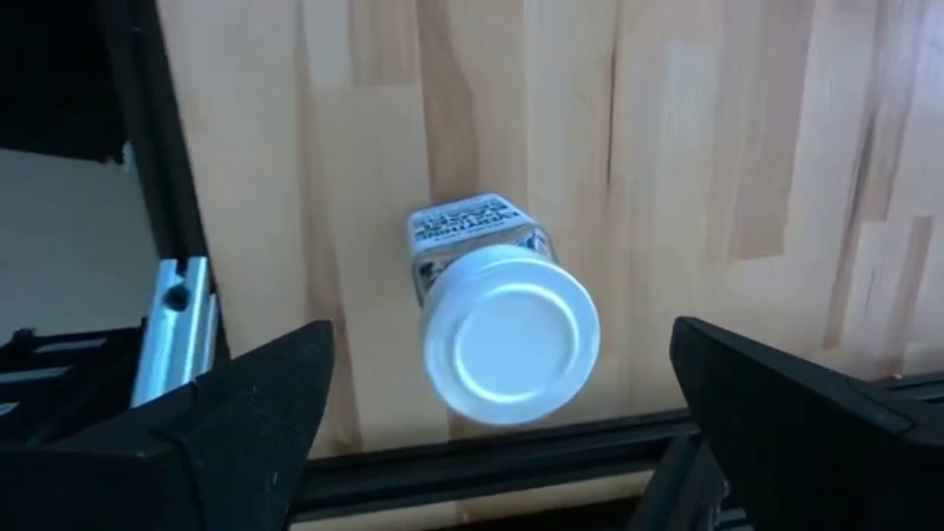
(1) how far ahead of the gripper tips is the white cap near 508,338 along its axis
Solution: about 0.005 m
